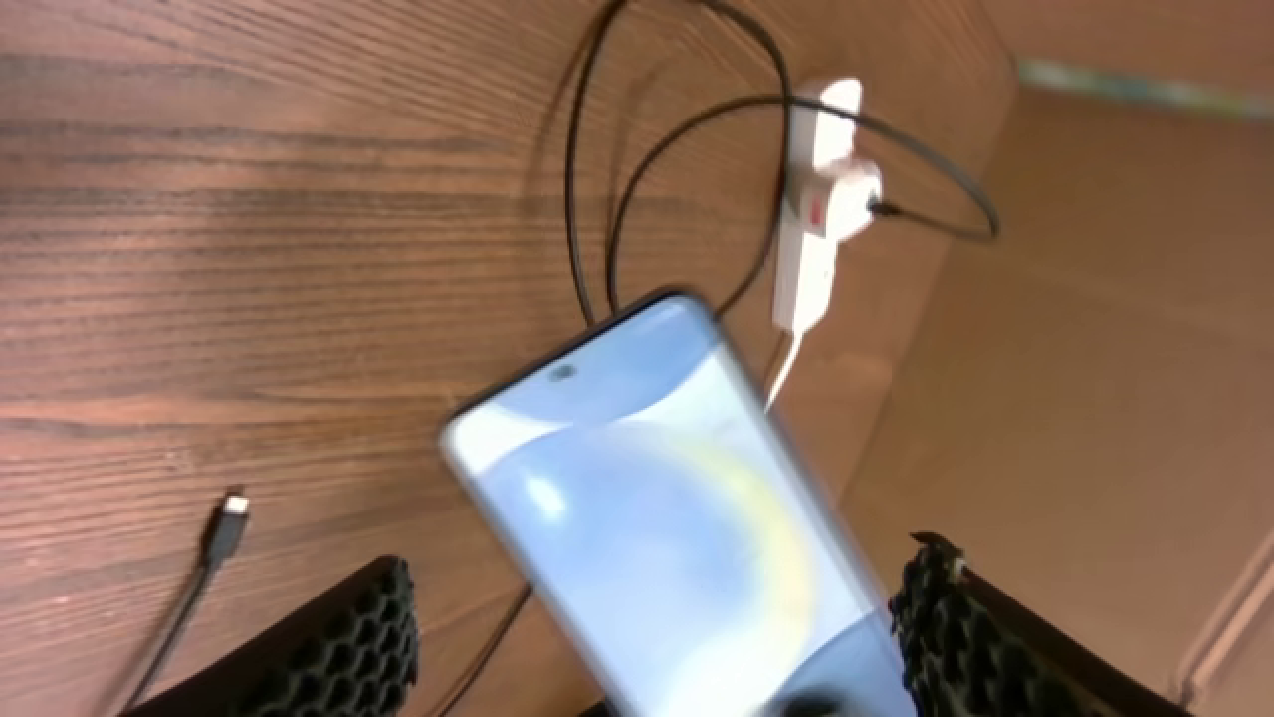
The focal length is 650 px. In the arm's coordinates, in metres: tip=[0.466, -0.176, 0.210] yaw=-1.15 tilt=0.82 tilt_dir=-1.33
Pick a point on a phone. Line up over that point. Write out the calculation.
Phone: pixel (634, 478)
Going straight down, the gripper lands at: (173, 211)
Gap right in the picture ≈ 0.041 m
Gap up in the picture ≈ -0.031 m
Picture right, in the arm's axes = (cos(yaw), sin(yaw)) = (cos(-1.15), sin(-1.15)) = (0.408, -0.913)
Picture up, in the arm's axes = (-sin(yaw), cos(yaw)) = (0.913, 0.408)
Move = gap right · picture right + gap up · picture up = 0.041 · (0.408, -0.913) + (-0.031) · (0.913, 0.408) = (-0.012, -0.050) m
Target = tip + move = (0.466, -0.176) + (-0.012, -0.050) = (0.454, -0.226) m
Length of the move = √((-0.012)² + (-0.050)²) = 0.051 m
Already lined up (within 0.02 m)? 0.051 ≥ 0.02, so no
